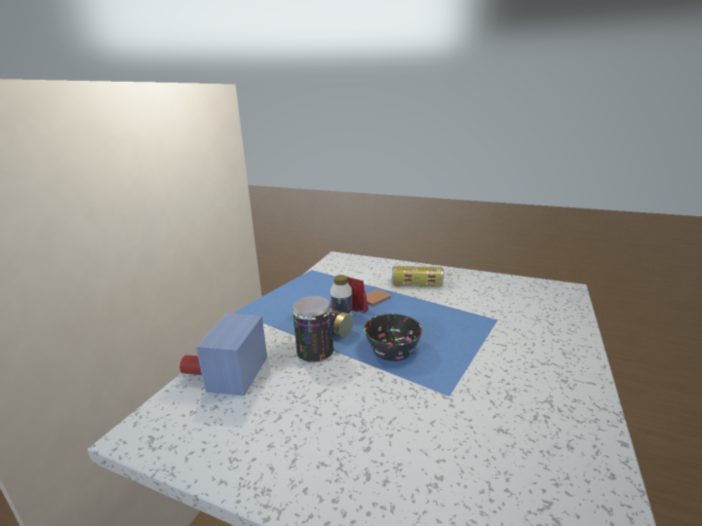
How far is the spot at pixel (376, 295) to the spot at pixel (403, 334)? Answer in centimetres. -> 18.8
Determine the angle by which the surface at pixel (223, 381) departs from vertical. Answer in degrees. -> 0
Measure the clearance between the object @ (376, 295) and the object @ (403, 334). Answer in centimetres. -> 12.7
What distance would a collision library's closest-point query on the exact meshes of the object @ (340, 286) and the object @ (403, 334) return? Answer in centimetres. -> 9.1
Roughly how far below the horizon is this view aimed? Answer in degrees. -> 23
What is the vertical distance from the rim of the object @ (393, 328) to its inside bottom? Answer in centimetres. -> 4.1
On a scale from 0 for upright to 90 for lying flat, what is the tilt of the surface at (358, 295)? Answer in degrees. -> 0
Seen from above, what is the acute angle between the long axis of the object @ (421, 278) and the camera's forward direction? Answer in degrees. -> 83
